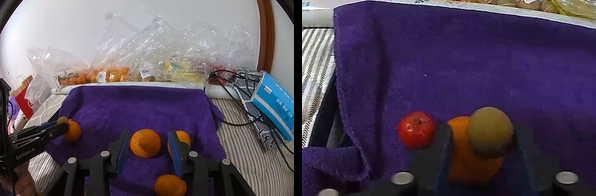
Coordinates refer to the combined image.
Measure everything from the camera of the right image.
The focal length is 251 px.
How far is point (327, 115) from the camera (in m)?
0.125
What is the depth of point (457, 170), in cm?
12.6
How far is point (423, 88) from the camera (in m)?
0.195
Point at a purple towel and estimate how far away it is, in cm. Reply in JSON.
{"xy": [488, 62], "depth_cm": 23.5}
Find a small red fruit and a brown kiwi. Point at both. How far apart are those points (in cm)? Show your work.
Small red fruit: pixel (417, 129), depth ≈ 14.5 cm
Brown kiwi: pixel (490, 131), depth ≈ 11.1 cm
Offset in the image plane ≈ 4.4 cm
Depth offset = 14.5 − 11.1 = 3.4 cm
Straight-line distance = √(offset in the image plane² + depth offset²) = √(4.4² + 3.4²) = 5.6 cm
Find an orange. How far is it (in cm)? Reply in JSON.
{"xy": [468, 163], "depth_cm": 12.4}
